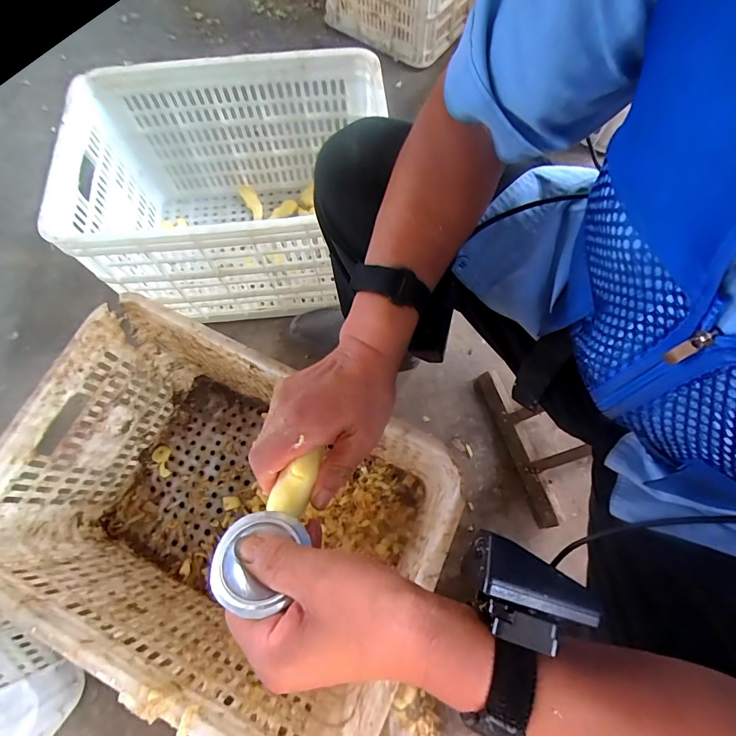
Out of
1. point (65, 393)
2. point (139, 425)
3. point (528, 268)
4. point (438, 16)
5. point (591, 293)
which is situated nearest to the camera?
point (591, 293)

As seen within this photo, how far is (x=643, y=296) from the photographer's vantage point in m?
0.23

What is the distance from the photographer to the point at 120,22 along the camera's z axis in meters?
1.05

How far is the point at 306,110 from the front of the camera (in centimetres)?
79.9

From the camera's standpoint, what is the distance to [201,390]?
0.78 meters

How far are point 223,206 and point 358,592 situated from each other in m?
0.91

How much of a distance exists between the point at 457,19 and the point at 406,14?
15.1 cm

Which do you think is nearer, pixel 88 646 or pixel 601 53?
pixel 601 53

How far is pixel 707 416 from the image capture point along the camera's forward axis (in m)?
0.23

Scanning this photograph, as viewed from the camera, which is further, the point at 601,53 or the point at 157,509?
the point at 157,509

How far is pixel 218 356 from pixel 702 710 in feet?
1.78

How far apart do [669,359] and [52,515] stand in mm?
745

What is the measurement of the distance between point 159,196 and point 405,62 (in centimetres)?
76.4

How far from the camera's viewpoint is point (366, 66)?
69.9 cm

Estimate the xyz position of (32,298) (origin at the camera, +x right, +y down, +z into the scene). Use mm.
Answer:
(-681, -141, 828)

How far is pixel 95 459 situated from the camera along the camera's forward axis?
24.39 inches

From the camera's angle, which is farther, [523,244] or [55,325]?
[55,325]

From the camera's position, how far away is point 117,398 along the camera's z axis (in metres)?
0.61

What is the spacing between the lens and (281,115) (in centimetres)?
79.5

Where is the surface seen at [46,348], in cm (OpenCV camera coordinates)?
(-67.3, -4.1, 85.5)

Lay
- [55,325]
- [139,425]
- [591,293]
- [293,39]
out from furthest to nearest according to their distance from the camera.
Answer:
[293,39] > [55,325] > [139,425] > [591,293]

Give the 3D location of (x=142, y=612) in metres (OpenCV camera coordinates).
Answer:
(-0.294, 0.319, 0.533)

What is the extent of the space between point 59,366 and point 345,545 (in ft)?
1.57
